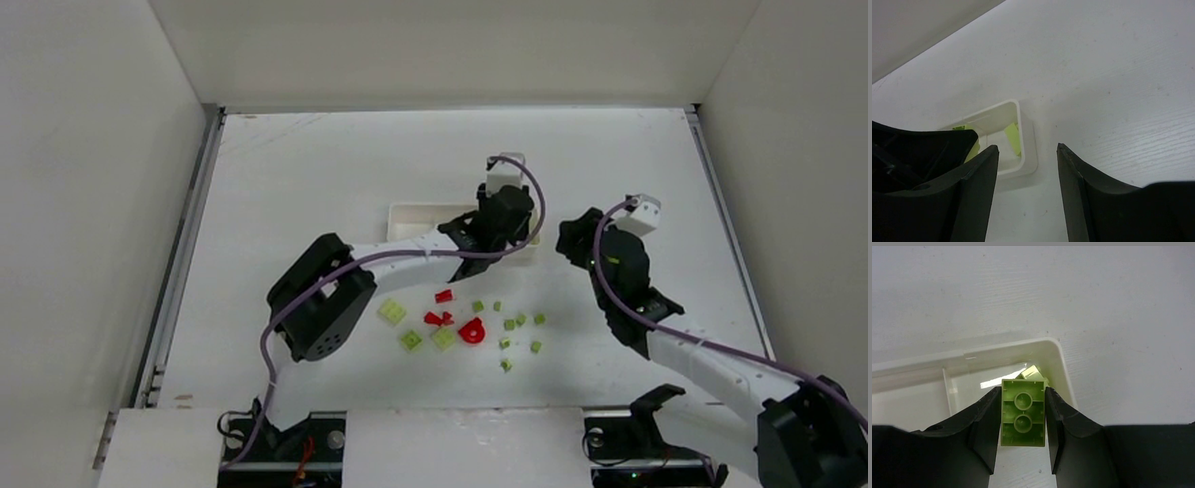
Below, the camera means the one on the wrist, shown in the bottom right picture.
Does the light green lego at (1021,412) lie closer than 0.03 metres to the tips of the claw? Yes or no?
yes
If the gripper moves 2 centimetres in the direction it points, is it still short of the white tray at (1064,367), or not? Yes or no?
yes
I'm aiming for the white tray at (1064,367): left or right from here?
right
